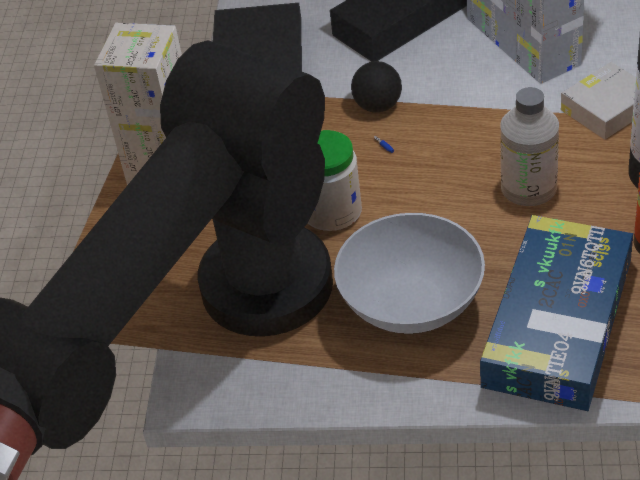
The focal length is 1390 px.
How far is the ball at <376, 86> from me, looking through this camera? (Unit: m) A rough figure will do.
1.6 m
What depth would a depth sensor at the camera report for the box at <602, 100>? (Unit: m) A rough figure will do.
1.6 m
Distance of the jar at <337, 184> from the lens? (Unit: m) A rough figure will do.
1.5 m
